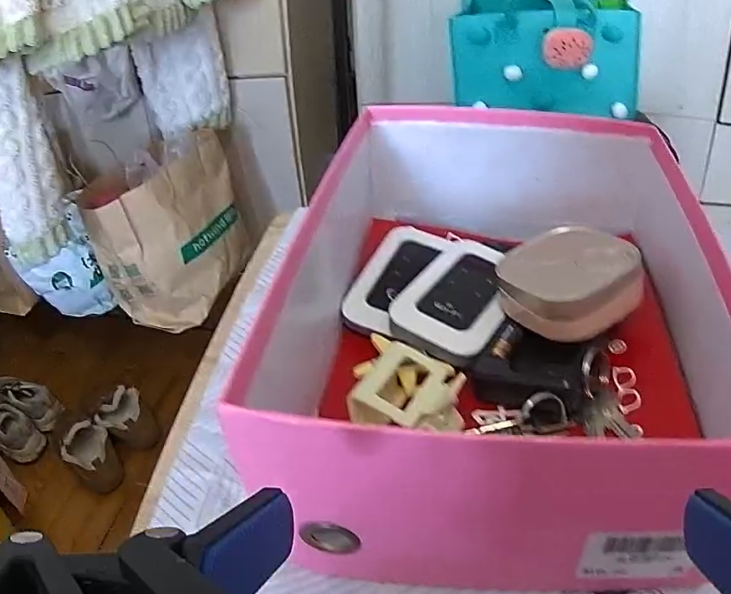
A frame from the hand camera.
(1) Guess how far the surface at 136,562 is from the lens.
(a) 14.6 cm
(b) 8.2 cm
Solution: b
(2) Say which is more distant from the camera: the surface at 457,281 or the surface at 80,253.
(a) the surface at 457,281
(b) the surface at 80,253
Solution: b
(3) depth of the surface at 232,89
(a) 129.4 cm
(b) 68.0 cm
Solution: a
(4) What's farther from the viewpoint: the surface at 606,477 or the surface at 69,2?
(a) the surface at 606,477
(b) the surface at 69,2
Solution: b
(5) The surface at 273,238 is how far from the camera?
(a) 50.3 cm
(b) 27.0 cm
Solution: a
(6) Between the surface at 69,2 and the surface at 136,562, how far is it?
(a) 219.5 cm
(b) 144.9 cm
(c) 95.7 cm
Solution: c
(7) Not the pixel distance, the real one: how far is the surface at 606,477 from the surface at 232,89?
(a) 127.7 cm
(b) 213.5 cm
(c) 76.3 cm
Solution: a
